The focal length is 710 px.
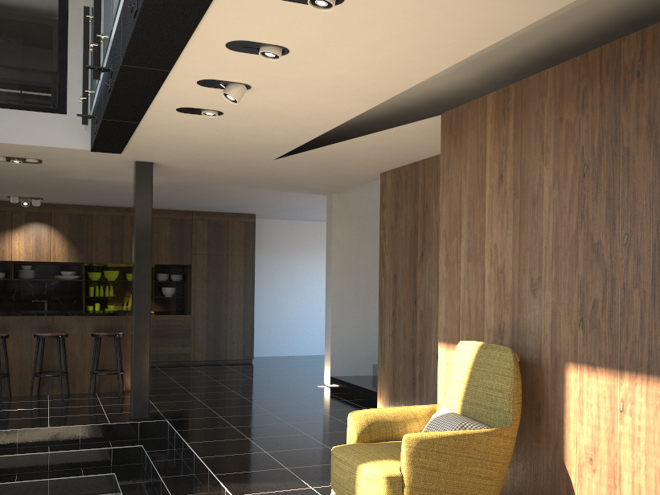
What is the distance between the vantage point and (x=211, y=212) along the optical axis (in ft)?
41.8

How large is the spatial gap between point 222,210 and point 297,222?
209cm

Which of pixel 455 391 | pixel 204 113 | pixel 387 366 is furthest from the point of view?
pixel 387 366

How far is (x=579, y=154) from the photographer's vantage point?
12.6 ft

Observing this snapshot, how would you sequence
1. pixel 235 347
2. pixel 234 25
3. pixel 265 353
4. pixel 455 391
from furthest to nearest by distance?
pixel 265 353 → pixel 235 347 → pixel 455 391 → pixel 234 25

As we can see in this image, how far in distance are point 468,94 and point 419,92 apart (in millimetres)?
407

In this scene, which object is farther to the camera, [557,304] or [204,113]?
[204,113]

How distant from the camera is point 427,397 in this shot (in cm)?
689

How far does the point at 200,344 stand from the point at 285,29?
9.61 meters

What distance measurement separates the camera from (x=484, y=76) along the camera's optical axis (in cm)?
540

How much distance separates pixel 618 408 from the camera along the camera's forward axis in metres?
3.50

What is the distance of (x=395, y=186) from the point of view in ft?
25.3

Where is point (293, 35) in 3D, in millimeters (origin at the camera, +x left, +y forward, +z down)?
(186, 3670, -1072)

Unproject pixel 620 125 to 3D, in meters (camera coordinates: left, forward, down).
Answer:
(-1.46, 3.58, -0.61)

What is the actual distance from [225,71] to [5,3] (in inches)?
1084

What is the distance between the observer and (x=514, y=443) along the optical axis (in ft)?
12.7

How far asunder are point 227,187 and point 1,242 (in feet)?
14.4

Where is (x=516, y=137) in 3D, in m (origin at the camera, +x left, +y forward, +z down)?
(-1.14, 4.38, -0.68)

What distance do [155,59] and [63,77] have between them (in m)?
3.35

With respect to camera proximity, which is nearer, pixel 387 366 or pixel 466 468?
pixel 466 468

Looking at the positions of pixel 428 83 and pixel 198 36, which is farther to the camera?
pixel 428 83

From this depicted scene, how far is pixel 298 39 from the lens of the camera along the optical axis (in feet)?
12.2

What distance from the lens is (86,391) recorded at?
9.11 metres
